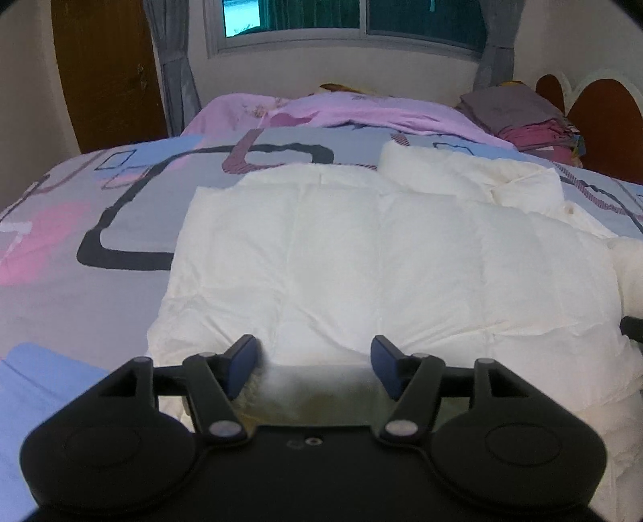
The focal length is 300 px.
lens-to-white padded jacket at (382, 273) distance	17.7 centimeters
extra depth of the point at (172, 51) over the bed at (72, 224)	85.2 centimeters
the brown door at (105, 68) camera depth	116.7 centimeters
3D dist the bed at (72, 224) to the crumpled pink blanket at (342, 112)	52.8 centimeters
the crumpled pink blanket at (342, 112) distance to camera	55.6 centimeters
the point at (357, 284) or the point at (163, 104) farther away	the point at (163, 104)
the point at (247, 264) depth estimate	18.9 centimeters
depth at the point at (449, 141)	42.7 centimeters
